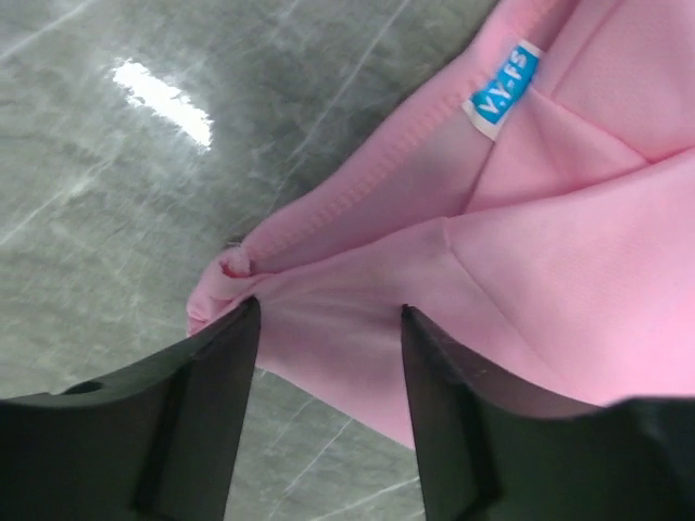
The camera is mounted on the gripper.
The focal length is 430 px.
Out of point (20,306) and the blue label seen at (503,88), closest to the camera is the blue label seen at (503,88).
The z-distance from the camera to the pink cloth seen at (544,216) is 133 millimeters.
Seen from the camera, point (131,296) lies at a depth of 149 millimeters.
